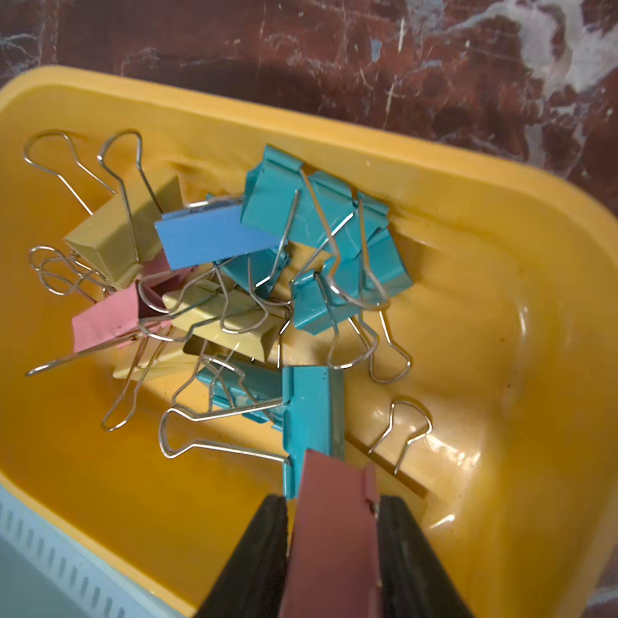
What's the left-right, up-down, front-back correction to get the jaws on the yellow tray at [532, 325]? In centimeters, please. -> 7.9 right / 2.2 up / 5.8 forward
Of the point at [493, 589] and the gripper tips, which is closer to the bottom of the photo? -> the point at [493, 589]
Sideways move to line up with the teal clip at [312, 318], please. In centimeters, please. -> 0.9 left
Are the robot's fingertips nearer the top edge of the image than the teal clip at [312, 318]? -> no
